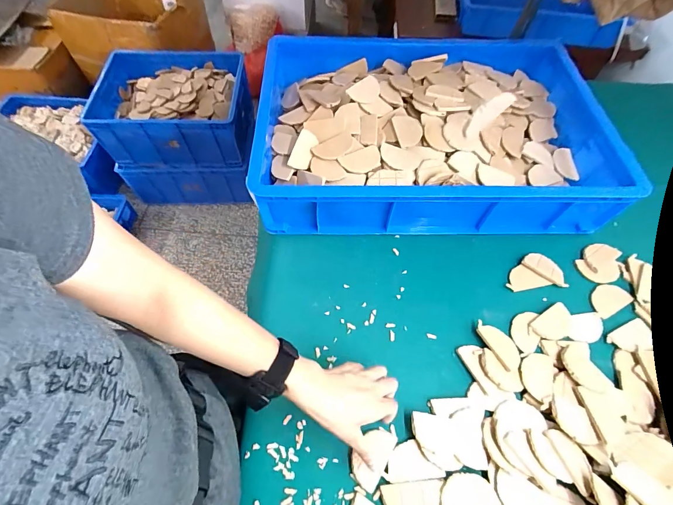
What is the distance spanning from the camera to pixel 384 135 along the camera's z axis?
0.584 metres

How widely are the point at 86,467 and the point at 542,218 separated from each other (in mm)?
638

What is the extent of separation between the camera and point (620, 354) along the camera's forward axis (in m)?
0.499

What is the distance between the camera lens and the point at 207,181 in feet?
4.693

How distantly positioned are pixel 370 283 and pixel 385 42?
0.503 metres

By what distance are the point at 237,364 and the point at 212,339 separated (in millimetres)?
38

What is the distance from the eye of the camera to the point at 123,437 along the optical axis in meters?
0.173

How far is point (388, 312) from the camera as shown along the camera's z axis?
1.742ft

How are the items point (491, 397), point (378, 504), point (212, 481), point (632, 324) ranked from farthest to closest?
point (632, 324) → point (491, 397) → point (378, 504) → point (212, 481)

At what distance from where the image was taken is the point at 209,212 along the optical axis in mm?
1539

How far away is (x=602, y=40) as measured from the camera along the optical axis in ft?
3.027

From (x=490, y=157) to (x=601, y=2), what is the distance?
0.797 feet

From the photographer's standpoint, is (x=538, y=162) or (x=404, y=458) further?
(x=538, y=162)

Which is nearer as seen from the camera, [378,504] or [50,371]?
[50,371]

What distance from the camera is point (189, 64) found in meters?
1.378

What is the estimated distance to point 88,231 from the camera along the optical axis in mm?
210

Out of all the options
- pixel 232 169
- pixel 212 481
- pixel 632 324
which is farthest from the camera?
pixel 232 169

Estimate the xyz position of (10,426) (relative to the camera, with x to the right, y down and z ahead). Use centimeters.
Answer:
(-12.7, 6.7, 13.2)

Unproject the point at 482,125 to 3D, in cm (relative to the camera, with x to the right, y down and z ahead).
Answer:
(18.9, -16.4, 44.0)

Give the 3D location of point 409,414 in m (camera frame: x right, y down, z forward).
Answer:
(0.098, 0.217, 0.455)

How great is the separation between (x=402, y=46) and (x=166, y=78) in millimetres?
1067

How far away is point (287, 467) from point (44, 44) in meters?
2.227

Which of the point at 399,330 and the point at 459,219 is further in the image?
the point at 459,219
